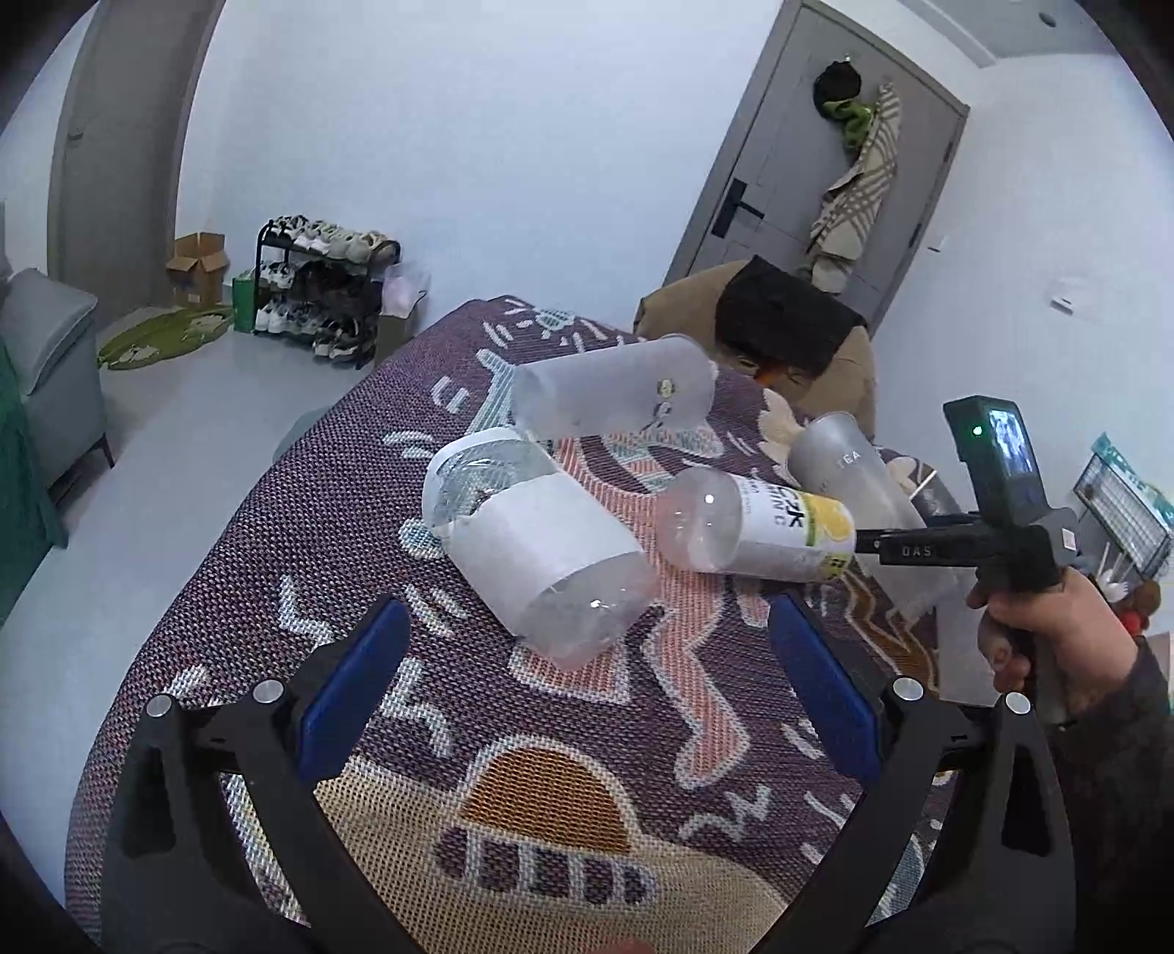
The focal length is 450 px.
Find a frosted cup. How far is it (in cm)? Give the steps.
Position in the image: (625, 389)
Endpoints: (610, 348), (616, 432)
Apparent size = sqrt((616 - 610)^2 + (432 - 348)^2) = 84 px
True size ≈ 6.5 cm
Distance = focal length * true size / apparent size = 450 * 6.5 / 84 = 34.8 cm
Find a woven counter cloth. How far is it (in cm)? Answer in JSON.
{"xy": [658, 793], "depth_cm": 15.6}
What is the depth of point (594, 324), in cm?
47.0
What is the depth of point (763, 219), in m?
1.383
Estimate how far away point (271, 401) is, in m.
1.339
